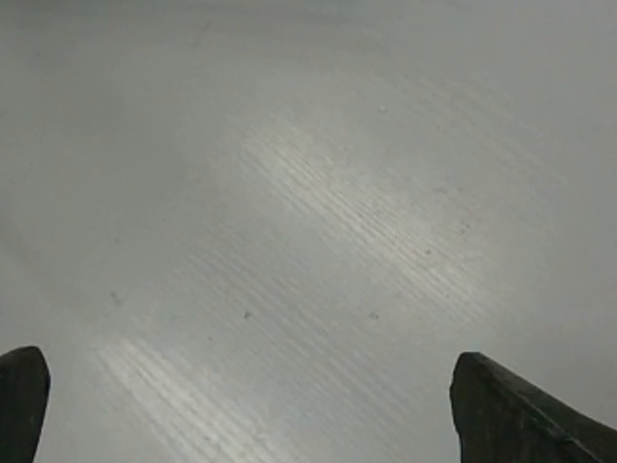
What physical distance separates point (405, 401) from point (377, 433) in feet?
0.063

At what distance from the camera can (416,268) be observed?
342 millimetres

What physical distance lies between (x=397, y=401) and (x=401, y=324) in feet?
0.114

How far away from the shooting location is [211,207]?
1.250 feet

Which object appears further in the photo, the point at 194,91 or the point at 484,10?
the point at 194,91

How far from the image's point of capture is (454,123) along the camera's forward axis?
354 millimetres

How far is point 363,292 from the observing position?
34.7 centimetres

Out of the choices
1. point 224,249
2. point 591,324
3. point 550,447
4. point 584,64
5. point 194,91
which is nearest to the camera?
point 550,447

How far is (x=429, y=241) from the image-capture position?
343mm

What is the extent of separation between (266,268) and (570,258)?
0.140 metres

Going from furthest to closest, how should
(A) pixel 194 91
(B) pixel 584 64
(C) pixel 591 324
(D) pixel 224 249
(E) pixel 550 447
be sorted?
(A) pixel 194 91 > (D) pixel 224 249 > (B) pixel 584 64 > (C) pixel 591 324 > (E) pixel 550 447

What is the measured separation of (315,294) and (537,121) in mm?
129

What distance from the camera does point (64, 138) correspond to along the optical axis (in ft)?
1.376

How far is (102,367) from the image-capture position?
37.8 centimetres

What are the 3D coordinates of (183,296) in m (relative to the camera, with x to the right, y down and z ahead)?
(-0.064, 0.033, 0.374)

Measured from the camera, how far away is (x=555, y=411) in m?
0.108

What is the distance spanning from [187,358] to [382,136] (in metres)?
0.146

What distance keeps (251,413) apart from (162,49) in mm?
206

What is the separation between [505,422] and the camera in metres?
0.113

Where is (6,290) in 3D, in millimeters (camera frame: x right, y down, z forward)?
(-170, 33, 407)

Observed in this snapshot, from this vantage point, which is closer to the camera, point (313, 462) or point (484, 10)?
point (313, 462)

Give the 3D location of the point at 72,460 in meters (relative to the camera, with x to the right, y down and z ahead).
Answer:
(-0.122, 0.118, 0.370)

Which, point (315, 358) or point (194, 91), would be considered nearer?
point (315, 358)
